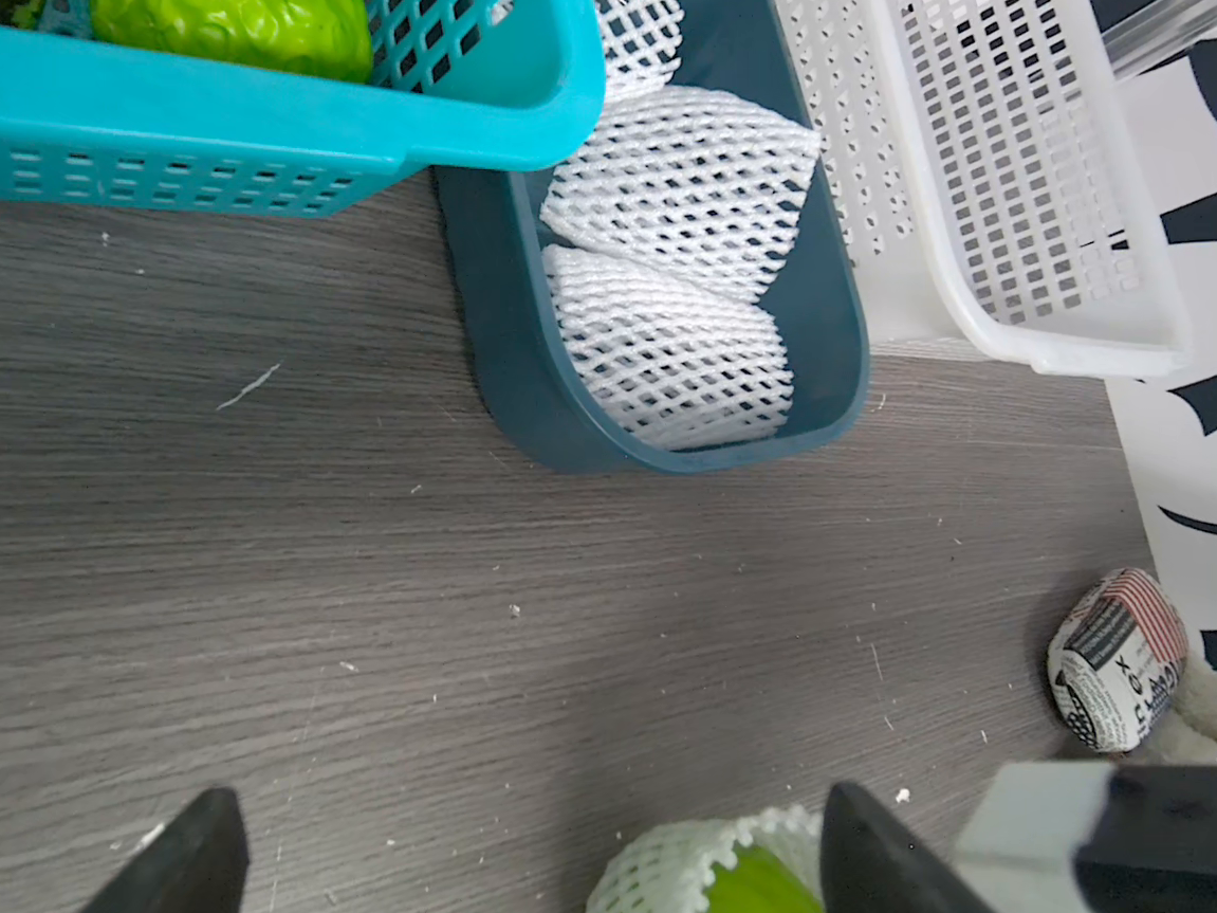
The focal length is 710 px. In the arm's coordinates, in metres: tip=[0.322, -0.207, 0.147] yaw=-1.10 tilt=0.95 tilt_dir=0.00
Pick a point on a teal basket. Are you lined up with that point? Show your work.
Teal basket: at (35, 90)
Spot straight below the gripper: (273, 761)
Error right in the picture ≈ -0.074 m
Error up in the picture ≈ 0.098 m
Picture right, in the arm's axes = (cos(yaw), sin(yaw)) = (cos(-1.10), sin(-1.10)) = (0.454, -0.891)
Picture up, in the arm's axes = (-sin(yaw), cos(yaw)) = (0.891, 0.454)
Move = error right × picture right + error up × picture up = -0.074 × (0.454, -0.891) + 0.098 × (0.891, 0.454) = (0.054, 0.110) m
New position = tip + move = (0.322, -0.207) + (0.054, 0.110) = (0.376, -0.097) m
Length of the move = √(0.054² + 0.110²) = 0.123 m
Lined up (within 0.02 m)? 0.123 ≥ 0.02, so no
